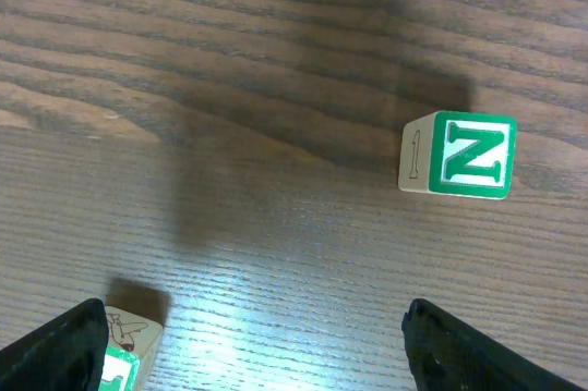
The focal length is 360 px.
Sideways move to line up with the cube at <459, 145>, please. Right: 0.074 metres.
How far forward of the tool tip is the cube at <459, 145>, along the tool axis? Roughly 0.049 metres.
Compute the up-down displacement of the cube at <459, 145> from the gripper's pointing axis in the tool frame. Up: 0.033 metres.
